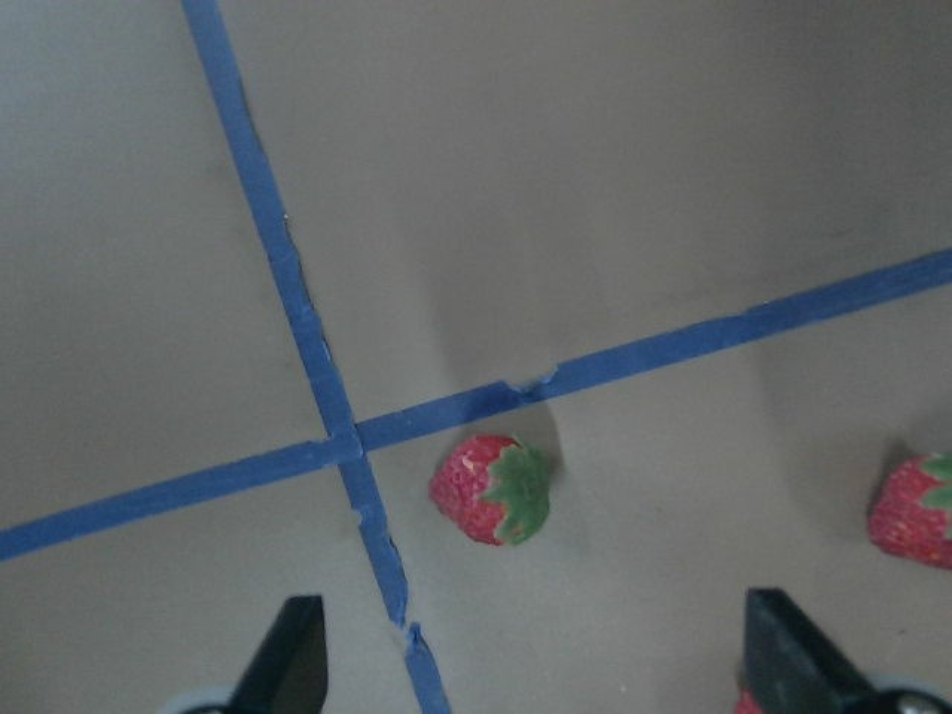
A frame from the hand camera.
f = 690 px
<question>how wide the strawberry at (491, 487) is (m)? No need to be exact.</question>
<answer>0.03 m</answer>
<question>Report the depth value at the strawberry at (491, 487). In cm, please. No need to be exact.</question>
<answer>19 cm</answer>
